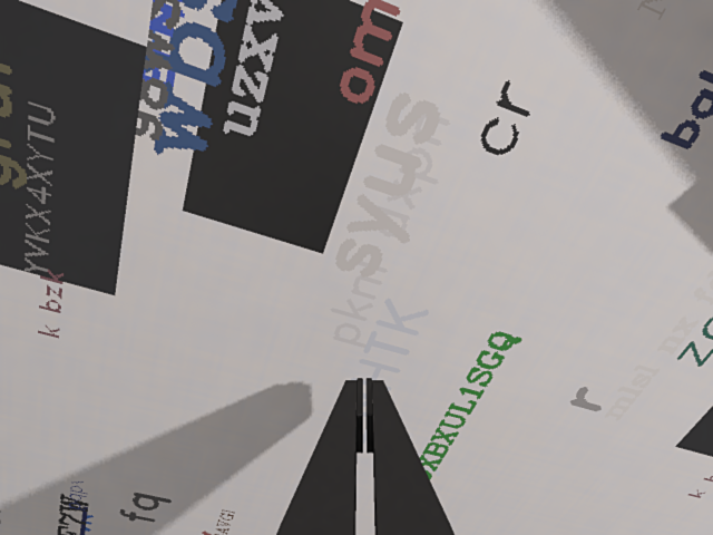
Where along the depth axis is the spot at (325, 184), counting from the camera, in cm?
Approximately 13.0 cm.

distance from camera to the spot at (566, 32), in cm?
Approximately 11.4 cm.

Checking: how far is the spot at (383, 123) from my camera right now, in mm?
Approximately 123 mm.

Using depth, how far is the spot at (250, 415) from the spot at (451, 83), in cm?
I'd say 13.6 cm.

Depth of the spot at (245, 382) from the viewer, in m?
0.163 m or so.

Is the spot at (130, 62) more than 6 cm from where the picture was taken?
Yes.

